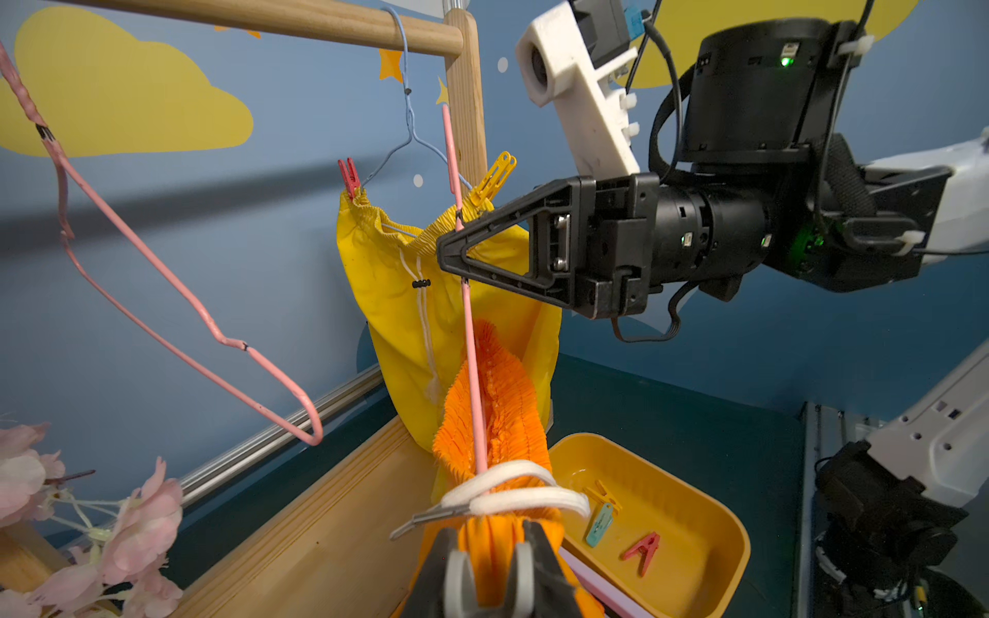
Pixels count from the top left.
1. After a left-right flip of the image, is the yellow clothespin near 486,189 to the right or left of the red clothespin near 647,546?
right
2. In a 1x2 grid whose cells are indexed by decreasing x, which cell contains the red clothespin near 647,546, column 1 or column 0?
column 0
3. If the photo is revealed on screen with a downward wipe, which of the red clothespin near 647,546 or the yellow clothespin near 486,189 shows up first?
the yellow clothespin
